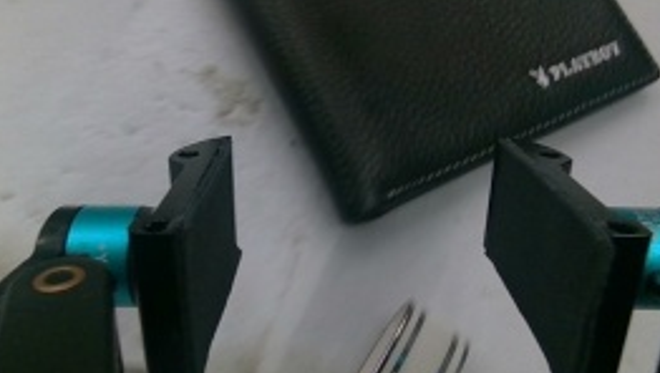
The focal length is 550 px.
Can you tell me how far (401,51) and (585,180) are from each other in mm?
67

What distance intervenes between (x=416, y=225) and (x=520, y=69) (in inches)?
2.03

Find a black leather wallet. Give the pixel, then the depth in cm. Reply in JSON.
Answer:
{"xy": [437, 34], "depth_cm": 15.1}

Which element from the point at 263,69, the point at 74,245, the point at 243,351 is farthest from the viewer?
the point at 263,69

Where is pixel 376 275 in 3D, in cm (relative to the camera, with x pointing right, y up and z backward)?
(1.2, -2.4, -14.6)

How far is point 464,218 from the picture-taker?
0.154 m

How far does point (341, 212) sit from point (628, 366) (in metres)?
0.086

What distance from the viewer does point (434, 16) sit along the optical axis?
15.3 cm

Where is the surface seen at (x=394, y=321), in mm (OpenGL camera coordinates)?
(16, -35, -143)

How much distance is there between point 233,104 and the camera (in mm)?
157

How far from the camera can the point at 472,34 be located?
15.3 centimetres

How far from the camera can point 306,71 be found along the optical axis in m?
0.143

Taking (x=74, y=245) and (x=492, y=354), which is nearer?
(x=74, y=245)

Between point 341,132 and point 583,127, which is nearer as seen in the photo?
point 341,132

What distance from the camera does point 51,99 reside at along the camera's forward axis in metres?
0.151

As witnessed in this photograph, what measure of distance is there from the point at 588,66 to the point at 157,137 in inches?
4.82

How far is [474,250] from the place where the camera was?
152 millimetres

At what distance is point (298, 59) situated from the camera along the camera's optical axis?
0.144 metres
